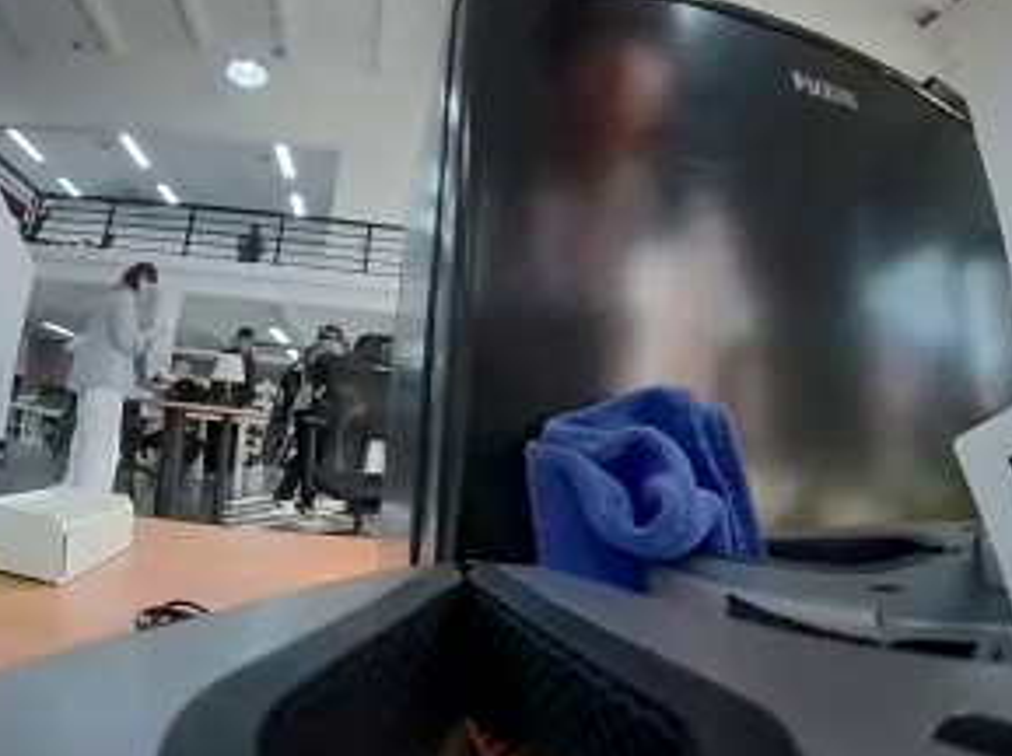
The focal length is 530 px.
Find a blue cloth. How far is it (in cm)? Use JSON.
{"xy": [632, 477], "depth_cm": 15.7}
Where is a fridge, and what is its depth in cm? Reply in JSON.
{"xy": [663, 183], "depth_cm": 23.0}
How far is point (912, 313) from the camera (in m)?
0.24
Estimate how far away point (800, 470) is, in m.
0.21
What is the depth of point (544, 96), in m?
0.23
